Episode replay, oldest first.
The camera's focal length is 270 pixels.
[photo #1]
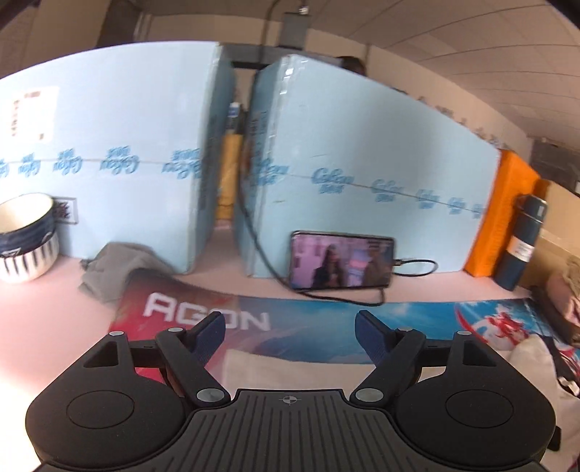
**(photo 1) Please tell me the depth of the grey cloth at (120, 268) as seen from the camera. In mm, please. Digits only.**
259

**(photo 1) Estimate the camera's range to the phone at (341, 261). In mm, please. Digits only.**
359

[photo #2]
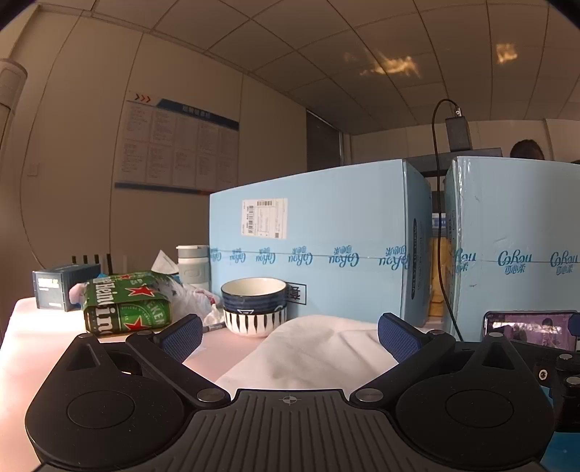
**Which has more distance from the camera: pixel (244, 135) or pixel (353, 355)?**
pixel (244, 135)

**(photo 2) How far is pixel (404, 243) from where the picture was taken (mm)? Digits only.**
348

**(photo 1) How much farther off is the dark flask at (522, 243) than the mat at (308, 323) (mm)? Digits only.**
160

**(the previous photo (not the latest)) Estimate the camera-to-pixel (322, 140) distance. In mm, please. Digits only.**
300

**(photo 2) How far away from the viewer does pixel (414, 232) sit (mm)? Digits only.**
366

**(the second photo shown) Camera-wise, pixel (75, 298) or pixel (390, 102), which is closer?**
pixel (75, 298)

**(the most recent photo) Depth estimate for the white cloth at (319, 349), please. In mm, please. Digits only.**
311

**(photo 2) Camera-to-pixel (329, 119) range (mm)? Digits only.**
3756

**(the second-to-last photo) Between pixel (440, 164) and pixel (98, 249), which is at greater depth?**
pixel (440, 164)

